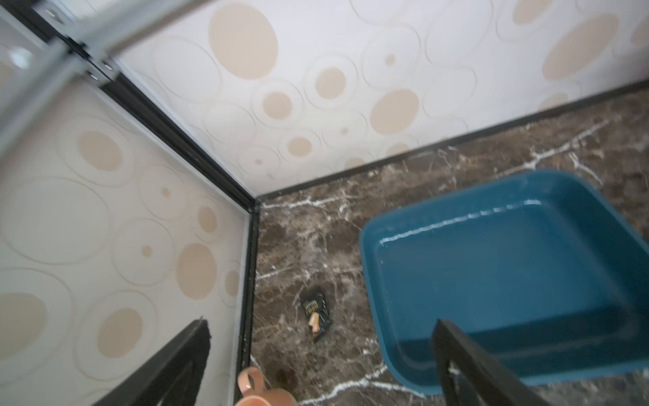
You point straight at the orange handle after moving 11 cm to the left and 30 cm down.
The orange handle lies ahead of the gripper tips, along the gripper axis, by 13 cm.
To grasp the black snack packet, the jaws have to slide left.
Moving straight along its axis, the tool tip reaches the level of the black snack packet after 24 cm.
